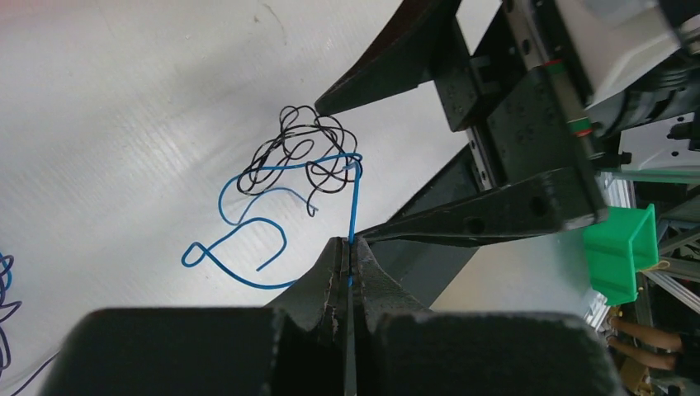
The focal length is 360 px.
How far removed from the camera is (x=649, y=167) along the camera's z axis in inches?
14.67

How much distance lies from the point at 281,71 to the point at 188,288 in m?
0.20

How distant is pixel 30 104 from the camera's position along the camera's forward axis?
0.22 meters

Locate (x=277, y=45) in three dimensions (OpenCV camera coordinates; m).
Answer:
(-0.065, -0.133, 0.307)

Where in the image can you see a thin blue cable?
(355, 201)

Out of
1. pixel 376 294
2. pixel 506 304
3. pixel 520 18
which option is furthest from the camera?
pixel 506 304

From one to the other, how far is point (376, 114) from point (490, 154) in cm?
19.4

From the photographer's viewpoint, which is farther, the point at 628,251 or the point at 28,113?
the point at 628,251

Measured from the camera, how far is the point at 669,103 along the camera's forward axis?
159 millimetres

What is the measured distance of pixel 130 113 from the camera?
0.829ft

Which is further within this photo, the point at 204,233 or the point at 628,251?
the point at 628,251

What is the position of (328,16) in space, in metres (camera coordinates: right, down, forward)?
(-0.022, -0.172, 0.332)

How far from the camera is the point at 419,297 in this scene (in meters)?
0.45

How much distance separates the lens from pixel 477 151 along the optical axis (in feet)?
0.68

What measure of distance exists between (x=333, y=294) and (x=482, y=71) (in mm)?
145

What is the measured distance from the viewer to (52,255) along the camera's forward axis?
0.24m

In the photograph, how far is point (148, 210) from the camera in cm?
26.6

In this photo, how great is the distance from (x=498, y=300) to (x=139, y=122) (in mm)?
526
